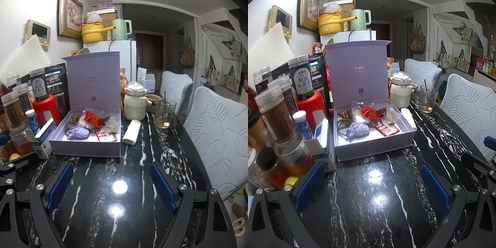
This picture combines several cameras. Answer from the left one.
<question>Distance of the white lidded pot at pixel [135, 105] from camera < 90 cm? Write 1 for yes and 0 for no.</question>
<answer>1</answer>
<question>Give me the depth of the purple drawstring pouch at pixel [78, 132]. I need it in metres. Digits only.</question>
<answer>0.383</answer>
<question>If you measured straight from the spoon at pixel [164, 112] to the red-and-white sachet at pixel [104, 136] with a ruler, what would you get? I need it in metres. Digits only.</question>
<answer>0.244</answer>
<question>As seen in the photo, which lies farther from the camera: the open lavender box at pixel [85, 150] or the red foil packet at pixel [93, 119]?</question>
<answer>red foil packet</answer>
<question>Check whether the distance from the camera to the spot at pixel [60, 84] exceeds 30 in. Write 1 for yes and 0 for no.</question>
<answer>0</answer>
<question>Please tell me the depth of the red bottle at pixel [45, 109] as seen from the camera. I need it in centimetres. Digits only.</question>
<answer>34.0</answer>
